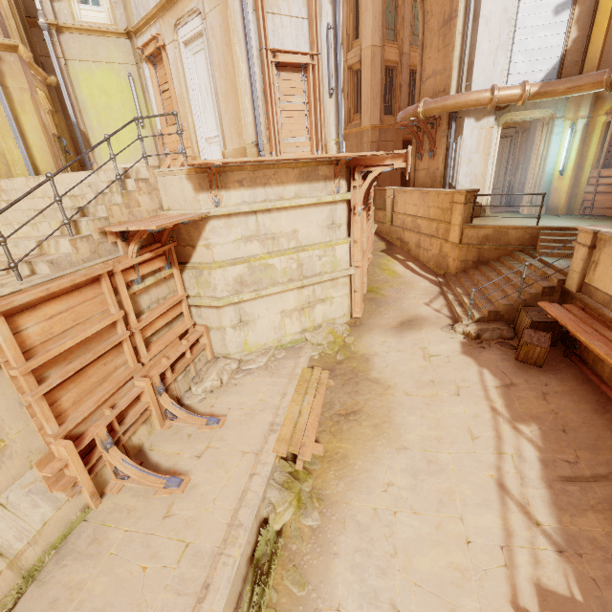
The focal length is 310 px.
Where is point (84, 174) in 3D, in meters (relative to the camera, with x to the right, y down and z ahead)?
(-5.10, -3.03, 7.05)

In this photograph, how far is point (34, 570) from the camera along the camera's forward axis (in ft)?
13.7

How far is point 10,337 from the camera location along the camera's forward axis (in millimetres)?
3986

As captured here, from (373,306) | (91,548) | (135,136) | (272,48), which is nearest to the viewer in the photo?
(91,548)

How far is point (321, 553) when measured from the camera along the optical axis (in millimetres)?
4824

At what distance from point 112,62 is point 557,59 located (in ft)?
49.6

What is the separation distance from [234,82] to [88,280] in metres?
6.64

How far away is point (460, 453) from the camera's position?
5.88m

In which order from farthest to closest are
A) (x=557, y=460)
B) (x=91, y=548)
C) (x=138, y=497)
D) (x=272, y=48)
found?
(x=272, y=48), (x=557, y=460), (x=138, y=497), (x=91, y=548)

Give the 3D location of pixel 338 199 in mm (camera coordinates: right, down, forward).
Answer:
(909, -2937, 8430)

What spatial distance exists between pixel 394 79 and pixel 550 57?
448 inches

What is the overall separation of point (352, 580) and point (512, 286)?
838cm

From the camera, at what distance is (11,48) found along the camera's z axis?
744cm

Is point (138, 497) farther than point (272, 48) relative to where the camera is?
No

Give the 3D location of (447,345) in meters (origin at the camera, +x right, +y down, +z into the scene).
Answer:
(3.86, 1.09, 8.38)

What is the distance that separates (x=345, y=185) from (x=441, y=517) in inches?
309

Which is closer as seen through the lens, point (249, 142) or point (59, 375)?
point (59, 375)

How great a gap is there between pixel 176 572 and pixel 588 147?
51.9 feet

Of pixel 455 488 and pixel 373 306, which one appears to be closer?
pixel 455 488

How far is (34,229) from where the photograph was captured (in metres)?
5.65

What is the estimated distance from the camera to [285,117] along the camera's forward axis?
9297 millimetres

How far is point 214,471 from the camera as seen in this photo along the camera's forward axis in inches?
214

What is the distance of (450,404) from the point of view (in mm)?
6766
